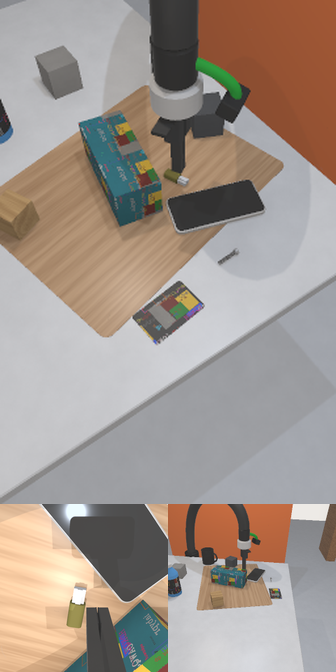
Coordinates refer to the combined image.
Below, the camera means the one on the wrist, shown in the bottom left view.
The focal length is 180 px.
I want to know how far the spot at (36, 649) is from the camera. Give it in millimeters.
Maybe 208 mm.
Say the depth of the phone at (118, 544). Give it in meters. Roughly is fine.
The phone at (118, 544) sits about 0.16 m away.
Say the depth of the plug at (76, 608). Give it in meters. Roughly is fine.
0.18 m or so.
